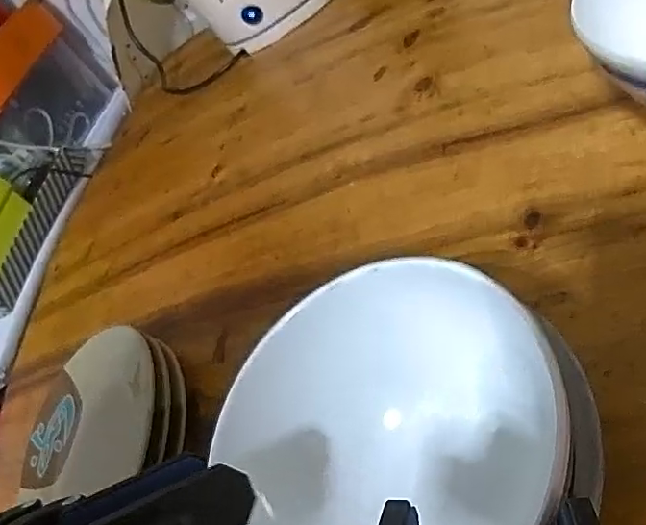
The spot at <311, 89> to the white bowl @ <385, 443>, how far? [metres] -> roughly 0.302 m
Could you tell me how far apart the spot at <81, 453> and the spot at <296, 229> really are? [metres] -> roughly 0.177 m
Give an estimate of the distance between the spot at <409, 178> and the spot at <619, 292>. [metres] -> roughly 0.132 m
